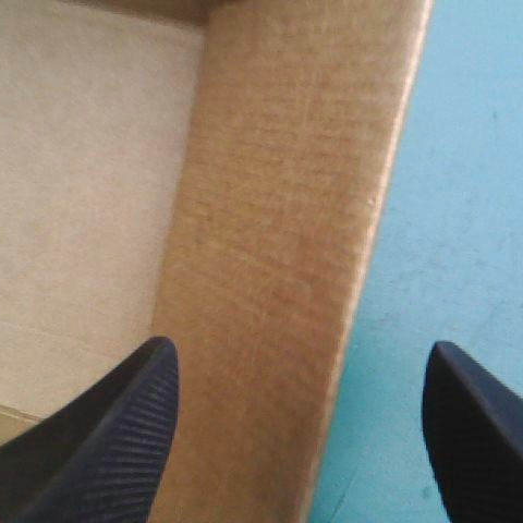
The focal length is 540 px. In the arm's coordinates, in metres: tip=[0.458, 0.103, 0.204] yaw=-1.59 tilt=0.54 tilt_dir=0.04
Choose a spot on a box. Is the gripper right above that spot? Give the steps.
Box: at (86, 247)
Where the gripper would land: (304, 355)
Gap right in the picture: about -0.099 m
Gap up in the picture: about 0.046 m
Picture right, in the arm's axes = (cos(yaw), sin(yaw)) = (cos(-1.59), sin(-1.59)) = (-0.019, -1.000)
Picture up, in the arm's axes = (-sin(yaw), cos(yaw)) = (1.000, -0.019)
Move = gap right * picture right + gap up * picture up = -0.099 * (-0.019, -1.000) + 0.046 * (1.000, -0.019) = (0.048, 0.098) m
Target = tip + move = (0.458, 0.103) + (0.048, 0.098) = (0.506, 0.201) m
Distance to move = sqrt(0.048^2 + 0.098^2) = 0.109 m
Lined up (within 0.02 m)? 0.109 >= 0.02, so no
